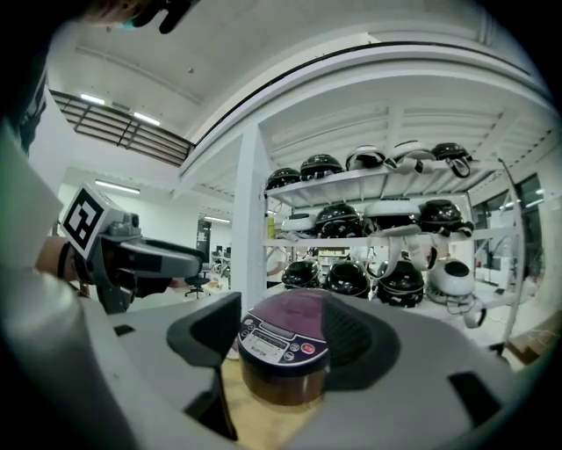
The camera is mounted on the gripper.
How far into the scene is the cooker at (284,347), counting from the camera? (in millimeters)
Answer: 191
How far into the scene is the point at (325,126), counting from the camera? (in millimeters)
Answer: 1430
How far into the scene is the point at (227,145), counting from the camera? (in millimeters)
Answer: 1484
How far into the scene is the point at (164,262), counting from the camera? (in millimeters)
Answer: 112
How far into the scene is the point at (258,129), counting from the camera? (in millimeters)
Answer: 1192
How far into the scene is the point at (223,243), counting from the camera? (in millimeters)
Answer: 6260
